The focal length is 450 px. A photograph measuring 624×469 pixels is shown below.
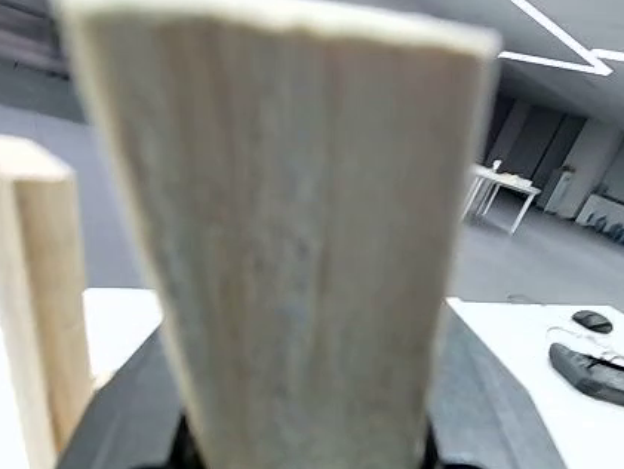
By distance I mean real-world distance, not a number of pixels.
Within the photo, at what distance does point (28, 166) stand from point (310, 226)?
0.305ft

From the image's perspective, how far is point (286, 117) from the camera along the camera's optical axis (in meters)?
0.048

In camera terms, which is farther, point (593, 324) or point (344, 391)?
point (593, 324)

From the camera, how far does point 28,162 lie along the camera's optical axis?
0.116m

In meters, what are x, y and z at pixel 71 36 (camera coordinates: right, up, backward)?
(-0.023, 0.019, -0.045)

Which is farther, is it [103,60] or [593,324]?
[593,324]

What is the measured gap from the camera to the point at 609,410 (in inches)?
23.25

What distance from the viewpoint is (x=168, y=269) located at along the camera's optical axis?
0.054 m

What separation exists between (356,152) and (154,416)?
44mm

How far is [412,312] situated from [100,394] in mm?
46

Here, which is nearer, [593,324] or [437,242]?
[437,242]

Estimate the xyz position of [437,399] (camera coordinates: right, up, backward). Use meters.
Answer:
(0.018, -0.023, -0.061)

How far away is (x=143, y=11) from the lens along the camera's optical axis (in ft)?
0.146

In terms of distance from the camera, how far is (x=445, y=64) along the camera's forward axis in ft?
0.149

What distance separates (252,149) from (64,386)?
0.129 meters

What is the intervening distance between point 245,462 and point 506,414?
0.118 ft

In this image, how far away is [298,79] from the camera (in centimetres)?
4.6

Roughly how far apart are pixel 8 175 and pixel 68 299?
39 mm

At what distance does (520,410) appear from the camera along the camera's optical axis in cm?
6.0

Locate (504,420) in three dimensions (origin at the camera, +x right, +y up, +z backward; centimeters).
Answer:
(2.6, -2.5, -5.8)

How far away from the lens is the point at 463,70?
0.046 metres
